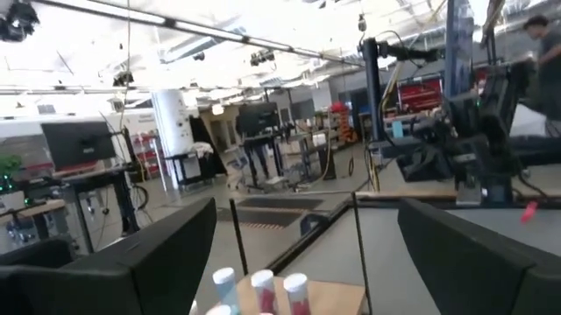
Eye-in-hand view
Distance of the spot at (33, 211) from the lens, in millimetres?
2020

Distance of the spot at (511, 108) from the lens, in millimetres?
587

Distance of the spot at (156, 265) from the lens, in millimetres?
66

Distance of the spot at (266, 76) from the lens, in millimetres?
4717

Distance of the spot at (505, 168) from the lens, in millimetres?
584

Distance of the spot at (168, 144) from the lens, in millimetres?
3979

